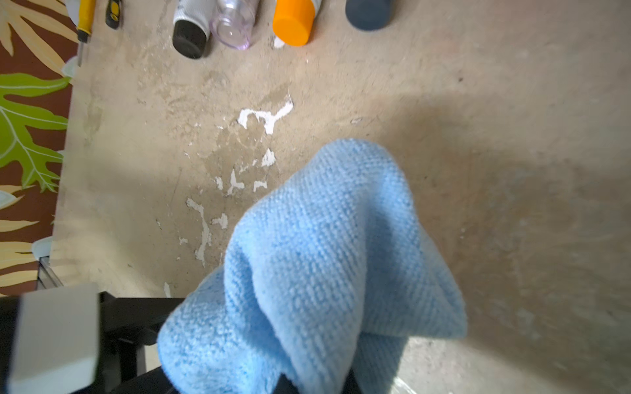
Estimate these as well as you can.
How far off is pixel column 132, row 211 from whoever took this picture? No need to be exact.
~0.30 metres

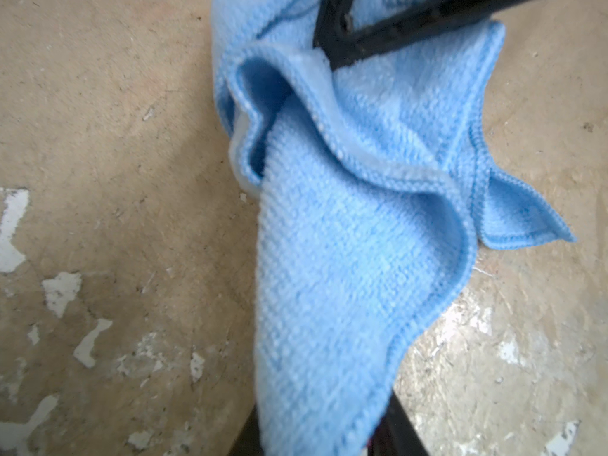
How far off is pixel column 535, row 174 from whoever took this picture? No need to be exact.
~0.13 metres

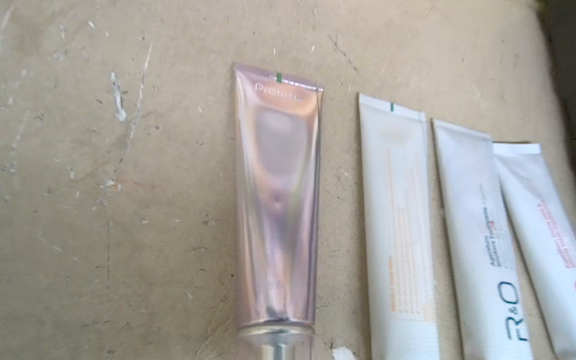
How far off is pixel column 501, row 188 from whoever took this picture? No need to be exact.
~0.23 metres

